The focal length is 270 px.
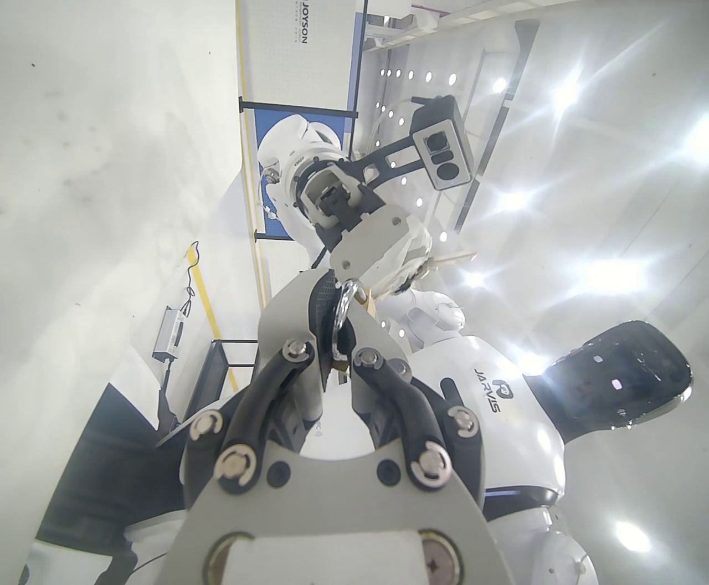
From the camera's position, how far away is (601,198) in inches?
144.61

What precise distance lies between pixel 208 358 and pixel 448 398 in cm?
210.5

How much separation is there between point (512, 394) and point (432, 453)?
44.8 centimetres

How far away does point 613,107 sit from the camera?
3.22 metres

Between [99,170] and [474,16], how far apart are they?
655.5 centimetres

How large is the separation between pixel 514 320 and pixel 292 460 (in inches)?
248.65

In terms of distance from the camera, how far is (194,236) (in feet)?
1.31

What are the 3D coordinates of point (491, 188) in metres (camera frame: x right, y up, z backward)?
(2.912, 2.055, -5.150)

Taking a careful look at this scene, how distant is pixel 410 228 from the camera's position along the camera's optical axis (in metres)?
0.15

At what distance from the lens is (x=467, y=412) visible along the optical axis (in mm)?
76

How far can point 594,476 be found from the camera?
119.76 inches

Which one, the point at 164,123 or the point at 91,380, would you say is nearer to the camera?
the point at 91,380

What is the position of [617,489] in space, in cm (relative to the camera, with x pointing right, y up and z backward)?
(329.2, -236.9, -279.9)

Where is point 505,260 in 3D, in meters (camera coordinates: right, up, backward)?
(3.212, 0.643, -5.194)

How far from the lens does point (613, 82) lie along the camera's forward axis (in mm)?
3125

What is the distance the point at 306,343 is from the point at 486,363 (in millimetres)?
451

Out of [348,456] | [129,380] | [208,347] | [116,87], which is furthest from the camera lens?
[208,347]

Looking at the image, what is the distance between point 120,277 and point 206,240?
1988mm

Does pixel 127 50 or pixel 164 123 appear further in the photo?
pixel 164 123

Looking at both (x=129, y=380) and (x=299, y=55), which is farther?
(x=299, y=55)

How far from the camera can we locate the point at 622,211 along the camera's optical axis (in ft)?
11.51

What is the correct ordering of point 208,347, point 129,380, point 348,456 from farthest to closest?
point 208,347 → point 129,380 → point 348,456

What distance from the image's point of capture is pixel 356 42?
224.4 cm
